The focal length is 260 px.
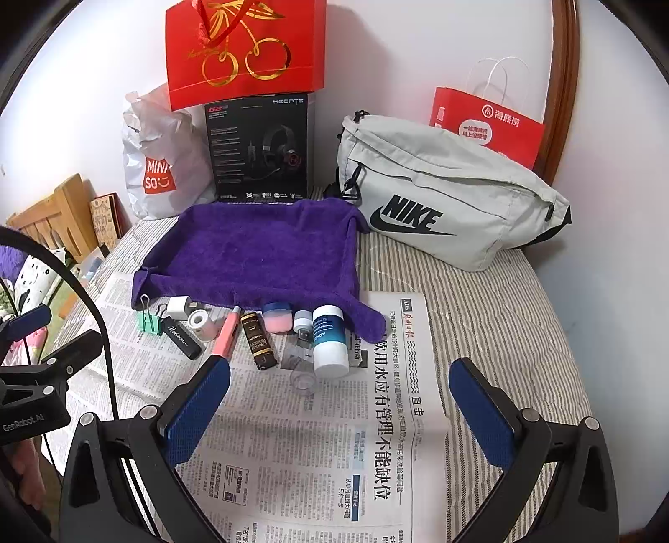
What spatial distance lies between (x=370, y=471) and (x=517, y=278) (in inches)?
16.06

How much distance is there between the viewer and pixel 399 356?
28.3cm

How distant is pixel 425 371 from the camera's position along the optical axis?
0.270 meters

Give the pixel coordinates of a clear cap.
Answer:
(303, 381)

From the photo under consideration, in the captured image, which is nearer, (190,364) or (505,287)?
(190,364)

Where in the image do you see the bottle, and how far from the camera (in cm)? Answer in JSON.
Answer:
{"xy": [330, 341], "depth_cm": 25.9}

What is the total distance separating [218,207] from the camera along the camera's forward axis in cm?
44.5

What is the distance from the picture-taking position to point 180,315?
29.3cm

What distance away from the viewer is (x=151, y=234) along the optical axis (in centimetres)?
44.1

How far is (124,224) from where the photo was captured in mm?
666

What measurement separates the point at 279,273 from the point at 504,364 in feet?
1.114

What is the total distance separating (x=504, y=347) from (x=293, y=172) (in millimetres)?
479

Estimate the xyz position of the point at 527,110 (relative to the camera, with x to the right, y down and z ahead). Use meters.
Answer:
(0.445, -0.413, 0.379)

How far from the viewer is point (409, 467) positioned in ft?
0.639

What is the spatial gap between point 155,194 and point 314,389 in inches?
19.56

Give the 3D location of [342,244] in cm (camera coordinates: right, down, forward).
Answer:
(0.4, -6.5, 41.7)

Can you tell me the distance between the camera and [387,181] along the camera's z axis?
38.1cm

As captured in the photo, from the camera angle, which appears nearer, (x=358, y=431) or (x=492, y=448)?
(x=492, y=448)
